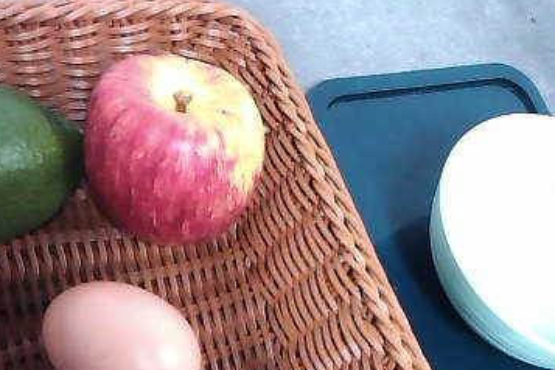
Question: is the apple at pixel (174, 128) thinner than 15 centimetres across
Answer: Yes.

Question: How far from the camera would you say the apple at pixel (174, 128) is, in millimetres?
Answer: About 266 millimetres.

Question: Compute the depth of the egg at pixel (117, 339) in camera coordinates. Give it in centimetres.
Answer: About 25.3 centimetres.

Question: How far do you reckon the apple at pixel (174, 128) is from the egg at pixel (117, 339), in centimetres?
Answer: About 8.1 centimetres.

